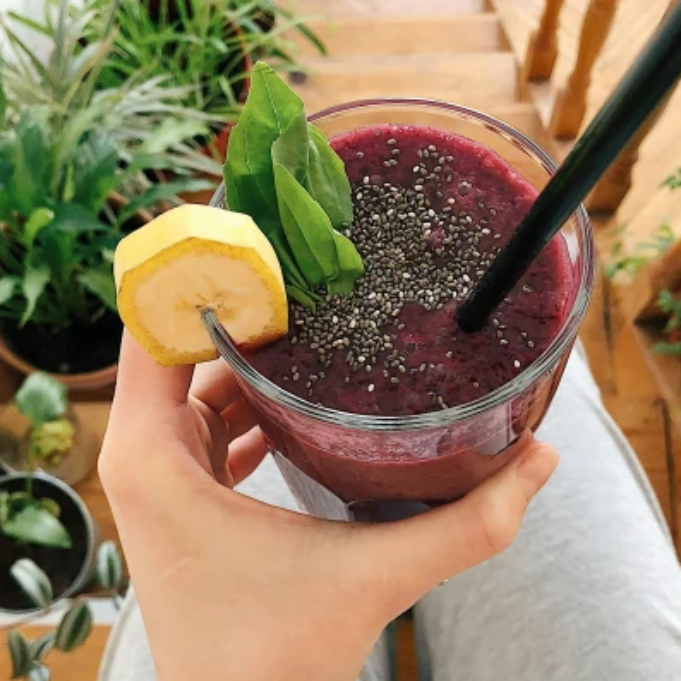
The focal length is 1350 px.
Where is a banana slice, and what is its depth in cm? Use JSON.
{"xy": [199, 282], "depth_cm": 28.4}
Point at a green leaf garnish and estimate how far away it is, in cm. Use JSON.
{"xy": [292, 189], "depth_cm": 28.2}
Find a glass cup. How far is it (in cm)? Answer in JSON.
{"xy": [434, 438], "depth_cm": 30.5}
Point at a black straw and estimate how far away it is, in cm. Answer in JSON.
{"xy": [616, 122], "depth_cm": 24.8}
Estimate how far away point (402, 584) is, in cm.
32.0
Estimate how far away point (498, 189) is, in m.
0.322
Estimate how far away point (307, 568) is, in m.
0.319
